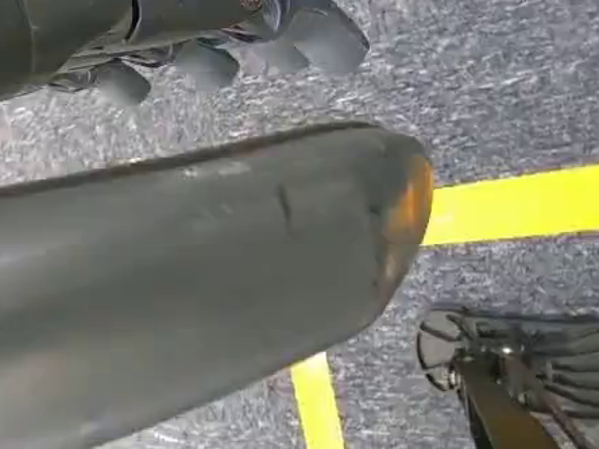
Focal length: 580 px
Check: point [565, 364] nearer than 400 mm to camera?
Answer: no
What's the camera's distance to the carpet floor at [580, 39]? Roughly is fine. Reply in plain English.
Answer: 536 mm or so.
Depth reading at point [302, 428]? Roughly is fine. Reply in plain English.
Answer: Estimated at 792 mm.
